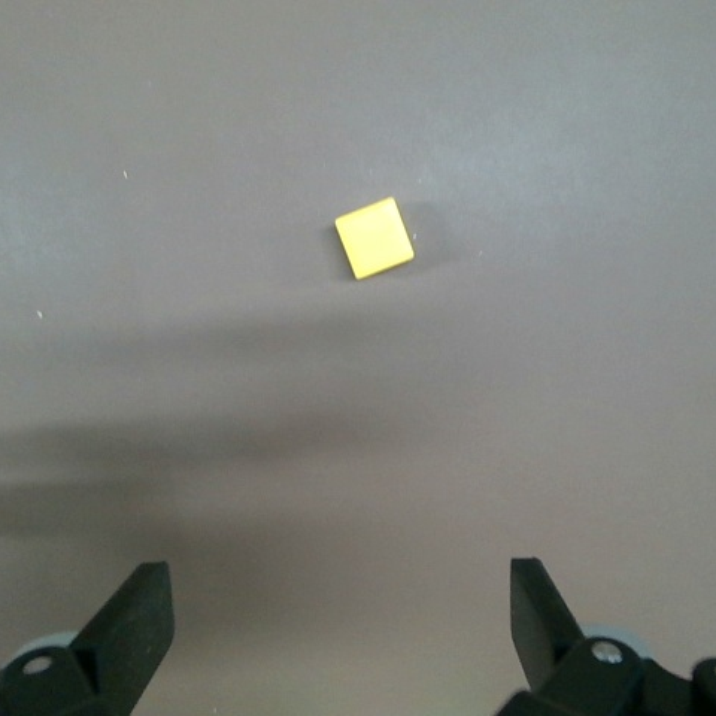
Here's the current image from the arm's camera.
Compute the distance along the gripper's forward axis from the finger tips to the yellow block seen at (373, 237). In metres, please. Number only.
0.313
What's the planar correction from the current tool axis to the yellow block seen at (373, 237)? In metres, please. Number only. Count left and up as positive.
[-0.009, 0.122]
